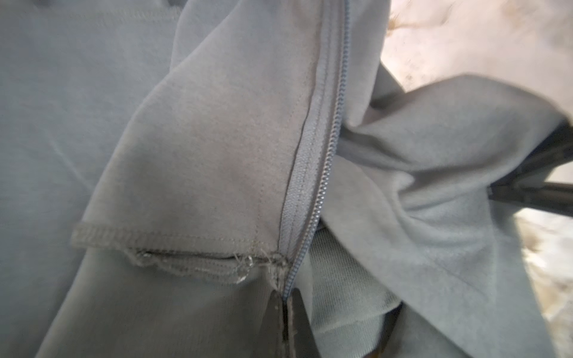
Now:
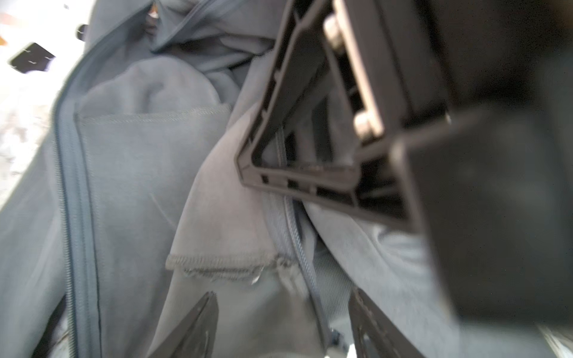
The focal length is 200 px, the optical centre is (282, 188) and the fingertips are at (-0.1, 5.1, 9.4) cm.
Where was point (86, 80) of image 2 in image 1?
out of view
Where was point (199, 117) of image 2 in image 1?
[132, 24]
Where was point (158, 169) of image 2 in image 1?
[63, 102]
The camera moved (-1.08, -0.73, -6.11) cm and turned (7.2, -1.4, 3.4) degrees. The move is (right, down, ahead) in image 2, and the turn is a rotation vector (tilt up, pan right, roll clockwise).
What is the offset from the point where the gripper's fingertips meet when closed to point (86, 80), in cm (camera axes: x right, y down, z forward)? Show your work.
Match in image 1: out of view, so can't triangulate
Estimated depth ≈ 19.1 cm
Right of the camera ≈ -18.7 cm
Down from the camera ≈ -9.7 cm
From the fingertips = (right, down, depth) - fingertips = (-18.7, -9.7, 19.1) - (-0.1, 5.1, 9.4) = (-18.6, -14.8, 9.7) cm
Between the fingers? no
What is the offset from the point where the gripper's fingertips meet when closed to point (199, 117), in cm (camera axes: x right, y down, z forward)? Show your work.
Match in image 1: (132, 24)
Lens distortion: small
Corrected for the turn = (132, 24) rotated by (-7.2, 1.4, -3.4) degrees = (144, 72)
Shift in x = 144 - 199 = -55 px
Pixels from centre = 144 - 282 = -138 px
Depth = (focal length × move right - pixels from centre × move ahead) / shift = (200 × (-1.08) - (-138) × (-6.11)) / (-55) = (-216 - 843.18) / (-55) = -1059.18 / (-55) = 19.3 cm
Right of the camera ≈ -8.1 cm
Down from the camera ≈ -6.4 cm
From the fingertips = (right, down, depth) - fingertips = (-8.1, -6.4, 19.3) - (-0.1, 5.1, 9.4) = (-8.0, -11.5, 9.9) cm
Between the fingers? no
